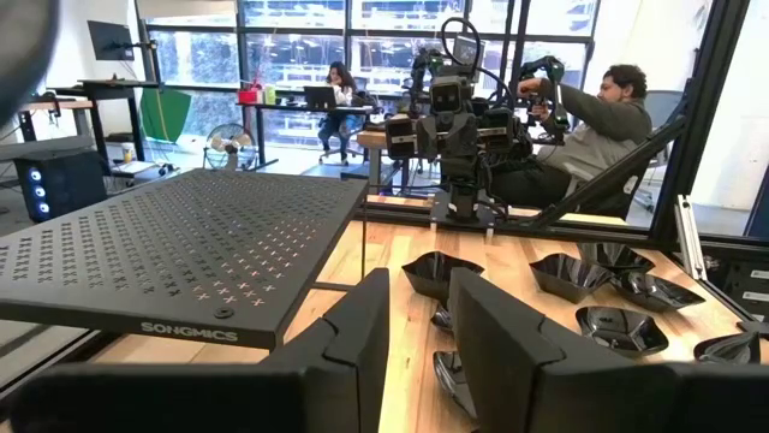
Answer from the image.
Tell me the distance between the camera and the squarish black plate located at (623, 330).
a) 9.1cm
b) 43.6cm
c) 19.9cm
b)

how far should the hand go to the side and up or down to be in front of the squarish black plate located at (623, 330)
a) left by 25.5cm, down by 21.0cm
b) right by 25.5cm, up by 21.0cm
c) right by 25.5cm, down by 21.0cm
d) left by 25.5cm, up by 21.0cm
c)

